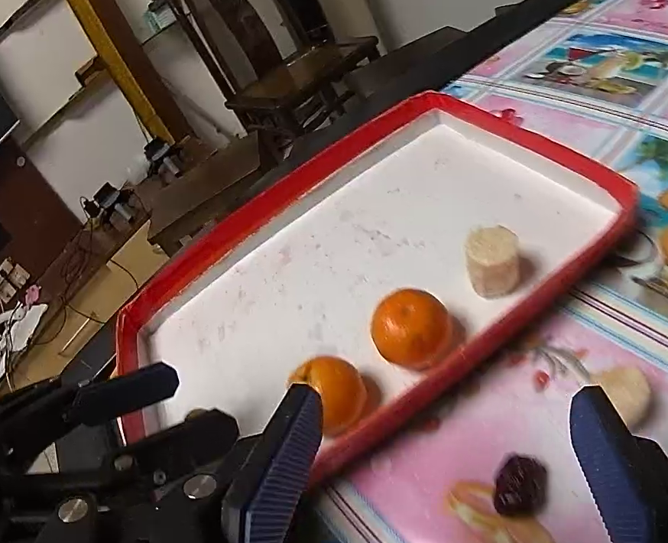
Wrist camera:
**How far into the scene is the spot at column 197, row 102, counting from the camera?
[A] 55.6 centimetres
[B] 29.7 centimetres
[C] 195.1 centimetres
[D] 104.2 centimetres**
[C] 195.1 centimetres

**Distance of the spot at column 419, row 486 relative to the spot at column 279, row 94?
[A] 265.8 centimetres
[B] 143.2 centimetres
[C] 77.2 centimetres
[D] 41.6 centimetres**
[B] 143.2 centimetres

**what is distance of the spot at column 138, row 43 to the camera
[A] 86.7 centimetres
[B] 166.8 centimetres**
[B] 166.8 centimetres

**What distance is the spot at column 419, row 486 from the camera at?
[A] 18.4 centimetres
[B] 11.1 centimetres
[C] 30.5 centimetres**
[A] 18.4 centimetres

